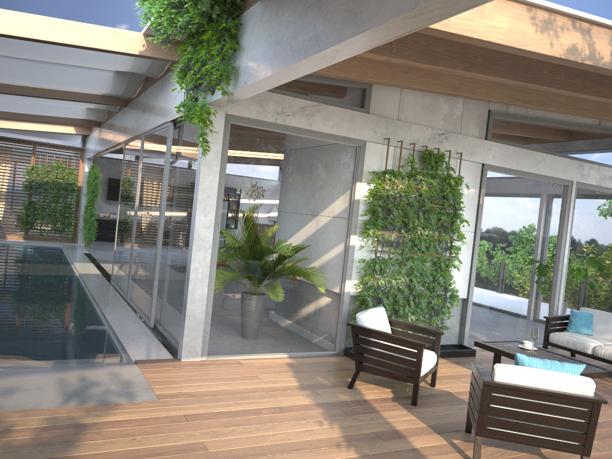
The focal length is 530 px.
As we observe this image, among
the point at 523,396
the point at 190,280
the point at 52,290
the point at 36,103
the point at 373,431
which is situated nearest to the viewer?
the point at 523,396

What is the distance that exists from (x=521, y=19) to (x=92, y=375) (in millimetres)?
4902

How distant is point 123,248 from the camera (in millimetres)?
9323

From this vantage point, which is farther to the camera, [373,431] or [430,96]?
[430,96]

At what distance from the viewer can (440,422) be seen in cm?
459

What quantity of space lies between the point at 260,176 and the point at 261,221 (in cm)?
51

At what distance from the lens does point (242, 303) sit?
19.4 feet

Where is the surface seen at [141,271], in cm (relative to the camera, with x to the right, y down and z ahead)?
(-243, 61, 781)

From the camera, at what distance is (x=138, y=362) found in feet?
17.7

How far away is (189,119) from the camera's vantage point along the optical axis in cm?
542

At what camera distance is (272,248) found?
6.03 meters

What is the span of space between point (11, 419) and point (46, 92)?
297 inches

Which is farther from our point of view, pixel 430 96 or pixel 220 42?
pixel 430 96

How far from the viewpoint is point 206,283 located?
18.5 feet

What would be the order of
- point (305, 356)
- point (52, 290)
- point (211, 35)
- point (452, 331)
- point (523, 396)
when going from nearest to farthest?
point (523, 396) → point (211, 35) → point (305, 356) → point (452, 331) → point (52, 290)

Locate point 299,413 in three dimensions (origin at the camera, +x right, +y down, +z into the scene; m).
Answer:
(-0.06, 1.55, 4.47)

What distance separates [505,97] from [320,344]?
3923mm

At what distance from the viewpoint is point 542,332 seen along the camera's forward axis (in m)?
8.32

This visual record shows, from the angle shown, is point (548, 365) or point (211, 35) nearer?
point (548, 365)

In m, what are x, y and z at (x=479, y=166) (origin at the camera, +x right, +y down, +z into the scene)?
(2.42, -0.88, 7.40)

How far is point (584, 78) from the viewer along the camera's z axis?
617 cm

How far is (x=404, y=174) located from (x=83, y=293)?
19.7 feet

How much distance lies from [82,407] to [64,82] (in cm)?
649
